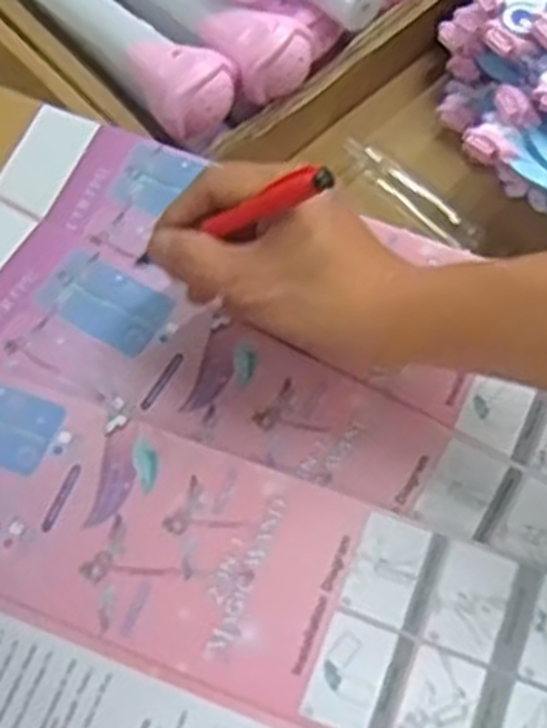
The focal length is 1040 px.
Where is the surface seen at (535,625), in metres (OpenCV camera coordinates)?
(0.106, 0.105, 0.434)

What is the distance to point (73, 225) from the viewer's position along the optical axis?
54.8cm

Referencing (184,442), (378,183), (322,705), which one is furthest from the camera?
(378,183)

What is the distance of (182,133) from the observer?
60.5 centimetres

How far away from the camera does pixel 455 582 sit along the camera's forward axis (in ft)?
1.46

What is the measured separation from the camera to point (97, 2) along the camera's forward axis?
62.2 cm

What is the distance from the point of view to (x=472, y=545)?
17.77 inches

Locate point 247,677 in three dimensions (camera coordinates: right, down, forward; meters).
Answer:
(-0.010, 0.127, 0.440)

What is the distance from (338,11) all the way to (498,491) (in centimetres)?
31.7

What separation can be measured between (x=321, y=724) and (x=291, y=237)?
19.6 centimetres

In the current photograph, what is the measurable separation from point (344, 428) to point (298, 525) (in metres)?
0.05

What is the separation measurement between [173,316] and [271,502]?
0.357 ft

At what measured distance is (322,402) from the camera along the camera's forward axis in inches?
19.24

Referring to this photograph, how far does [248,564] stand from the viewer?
0.46 metres

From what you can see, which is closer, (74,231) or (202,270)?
(202,270)

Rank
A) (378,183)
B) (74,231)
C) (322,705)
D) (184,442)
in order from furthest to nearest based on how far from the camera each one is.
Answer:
(378,183), (74,231), (184,442), (322,705)

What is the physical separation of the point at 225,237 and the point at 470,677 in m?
0.21

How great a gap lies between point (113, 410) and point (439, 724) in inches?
7.83

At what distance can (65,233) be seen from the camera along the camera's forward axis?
0.55m

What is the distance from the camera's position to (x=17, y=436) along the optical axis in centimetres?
49.2

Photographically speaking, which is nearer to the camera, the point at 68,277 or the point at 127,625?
the point at 127,625

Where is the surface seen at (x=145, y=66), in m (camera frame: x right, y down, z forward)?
(-0.075, -0.175, 0.600)

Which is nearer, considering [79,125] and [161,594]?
[161,594]
